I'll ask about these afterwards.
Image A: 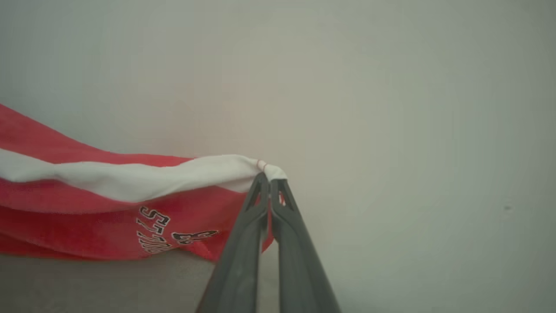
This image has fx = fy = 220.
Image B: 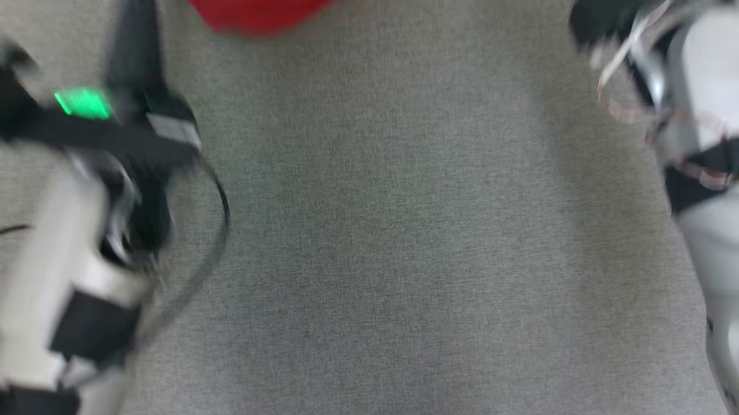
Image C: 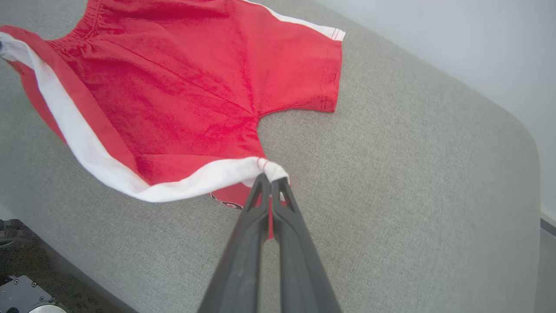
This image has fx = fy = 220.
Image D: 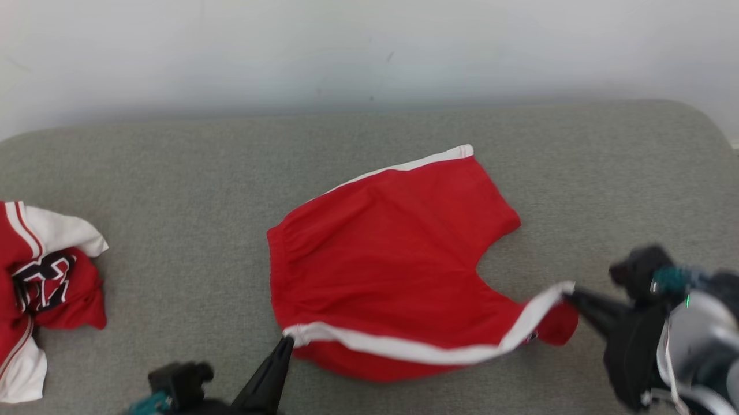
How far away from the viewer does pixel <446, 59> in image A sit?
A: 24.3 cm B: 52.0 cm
A
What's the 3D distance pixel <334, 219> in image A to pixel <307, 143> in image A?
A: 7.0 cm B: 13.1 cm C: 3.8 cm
B
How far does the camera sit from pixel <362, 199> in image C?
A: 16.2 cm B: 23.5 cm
B
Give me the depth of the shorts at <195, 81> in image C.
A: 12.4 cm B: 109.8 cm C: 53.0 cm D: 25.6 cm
D
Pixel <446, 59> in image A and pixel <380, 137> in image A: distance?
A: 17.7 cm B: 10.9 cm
B
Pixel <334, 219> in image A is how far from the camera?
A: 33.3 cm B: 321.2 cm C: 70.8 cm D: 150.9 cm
A
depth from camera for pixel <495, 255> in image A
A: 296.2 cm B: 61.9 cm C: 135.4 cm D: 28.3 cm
D
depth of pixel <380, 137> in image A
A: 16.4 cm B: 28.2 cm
B
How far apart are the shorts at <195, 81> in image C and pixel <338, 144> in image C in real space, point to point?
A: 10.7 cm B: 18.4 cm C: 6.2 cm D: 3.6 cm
B
